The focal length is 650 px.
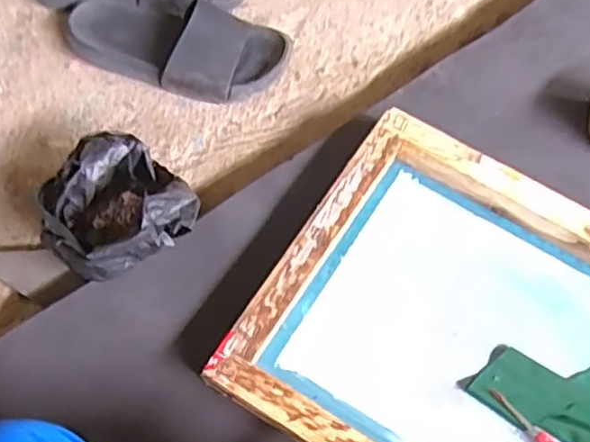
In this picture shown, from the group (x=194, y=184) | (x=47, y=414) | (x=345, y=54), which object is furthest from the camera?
(x=345, y=54)

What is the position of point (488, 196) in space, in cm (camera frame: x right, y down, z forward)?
(20.7, -2.4, 73.2)

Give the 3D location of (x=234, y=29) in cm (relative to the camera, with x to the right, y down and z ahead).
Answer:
(-7.5, -22.8, 80.5)

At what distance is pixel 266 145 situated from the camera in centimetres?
80.7

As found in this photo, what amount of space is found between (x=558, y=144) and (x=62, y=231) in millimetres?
565

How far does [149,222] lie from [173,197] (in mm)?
48

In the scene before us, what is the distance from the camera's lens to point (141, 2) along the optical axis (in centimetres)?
83.9

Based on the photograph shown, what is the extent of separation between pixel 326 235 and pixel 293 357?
0.131 meters

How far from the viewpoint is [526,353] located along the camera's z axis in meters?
0.671

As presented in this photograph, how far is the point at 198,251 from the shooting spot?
0.684 m

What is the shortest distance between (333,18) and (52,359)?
56.8cm

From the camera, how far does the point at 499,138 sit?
30.78 inches

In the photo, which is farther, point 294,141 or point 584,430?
point 294,141

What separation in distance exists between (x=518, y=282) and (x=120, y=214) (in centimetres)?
43.9

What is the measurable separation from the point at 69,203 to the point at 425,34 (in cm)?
51.4

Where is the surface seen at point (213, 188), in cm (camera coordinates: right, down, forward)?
(-9.8, -3.8, 77.6)

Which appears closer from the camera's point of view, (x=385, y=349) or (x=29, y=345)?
(x=29, y=345)

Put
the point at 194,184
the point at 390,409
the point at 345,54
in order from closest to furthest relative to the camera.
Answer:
the point at 390,409, the point at 194,184, the point at 345,54

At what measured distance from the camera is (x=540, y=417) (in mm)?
636

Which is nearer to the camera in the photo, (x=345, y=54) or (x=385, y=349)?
(x=385, y=349)

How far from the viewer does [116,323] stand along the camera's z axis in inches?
24.94

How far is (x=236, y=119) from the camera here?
817mm

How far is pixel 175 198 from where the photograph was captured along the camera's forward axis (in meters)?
0.654
